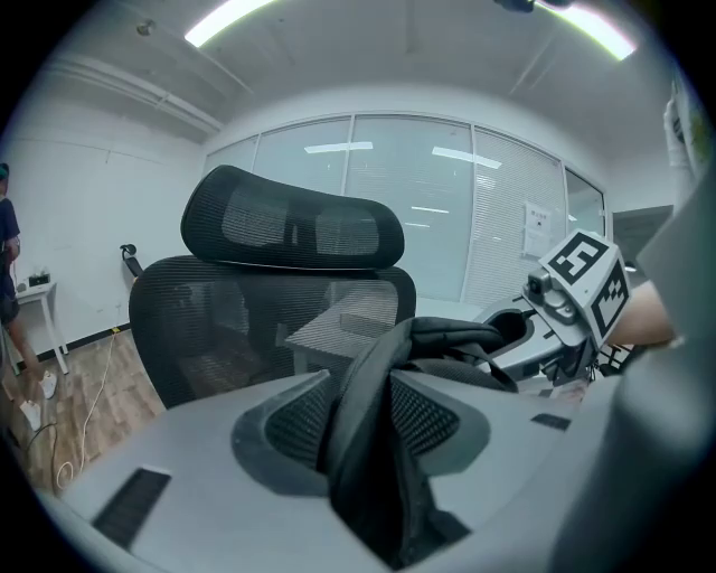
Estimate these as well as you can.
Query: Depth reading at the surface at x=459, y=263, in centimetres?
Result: 122.7 centimetres
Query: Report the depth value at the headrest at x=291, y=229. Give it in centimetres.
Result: 25.1 centimetres
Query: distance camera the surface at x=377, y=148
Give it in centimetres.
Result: 119.2 centimetres
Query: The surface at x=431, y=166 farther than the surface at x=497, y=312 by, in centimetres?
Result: 96.9 centimetres
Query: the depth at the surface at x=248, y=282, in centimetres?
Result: 21.5 centimetres
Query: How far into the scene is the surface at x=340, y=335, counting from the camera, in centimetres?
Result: 29.9 centimetres
